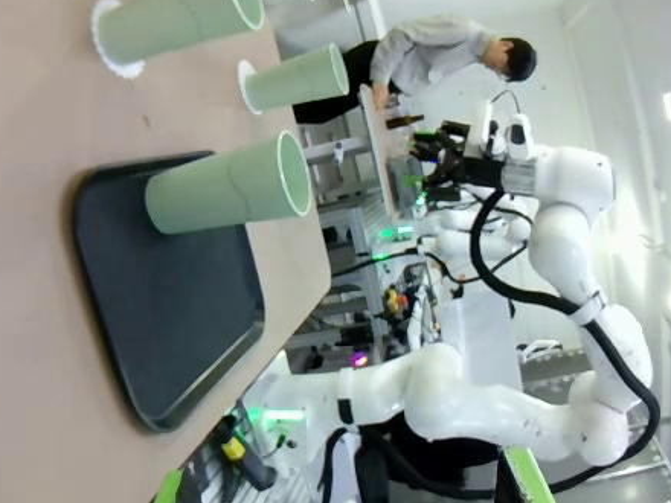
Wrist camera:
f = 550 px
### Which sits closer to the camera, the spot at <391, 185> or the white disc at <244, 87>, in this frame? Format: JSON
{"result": "white disc at <244, 87>"}

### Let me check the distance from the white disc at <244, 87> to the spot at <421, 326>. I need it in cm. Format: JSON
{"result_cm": 196.6}

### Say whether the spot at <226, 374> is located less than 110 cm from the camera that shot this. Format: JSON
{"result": true}

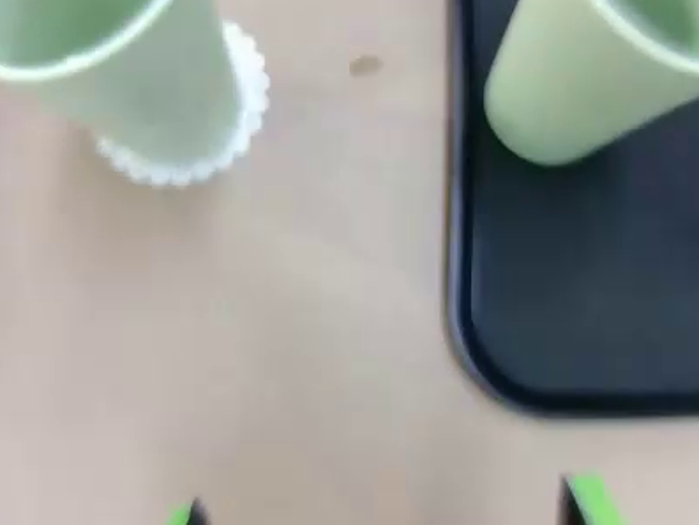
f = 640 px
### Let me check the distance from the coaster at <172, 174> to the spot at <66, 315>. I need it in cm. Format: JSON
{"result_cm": 9.2}

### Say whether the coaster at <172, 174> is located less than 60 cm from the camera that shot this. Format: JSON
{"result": true}

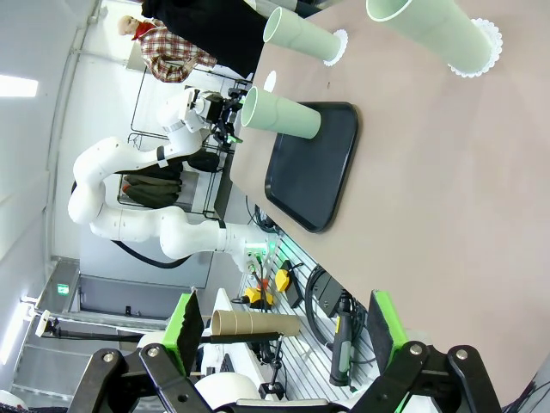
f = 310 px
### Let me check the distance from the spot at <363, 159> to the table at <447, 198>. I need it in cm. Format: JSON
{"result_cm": 19.3}

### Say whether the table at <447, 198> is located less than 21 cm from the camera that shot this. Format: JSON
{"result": false}

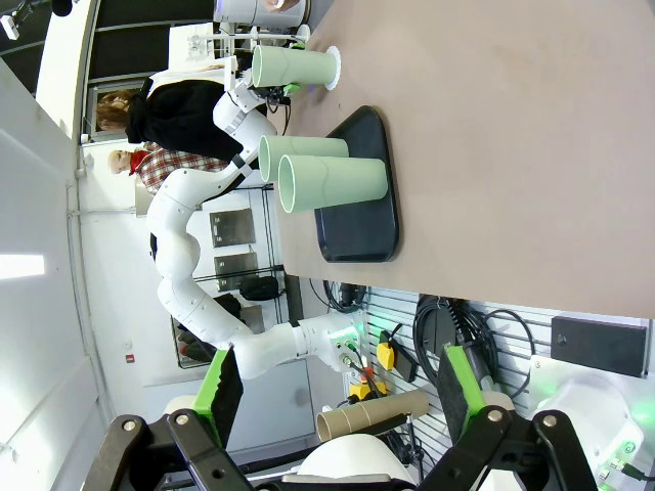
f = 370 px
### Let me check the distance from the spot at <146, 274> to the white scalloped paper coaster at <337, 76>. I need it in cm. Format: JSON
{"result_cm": 401.3}

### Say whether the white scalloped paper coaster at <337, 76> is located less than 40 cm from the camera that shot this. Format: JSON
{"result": false}

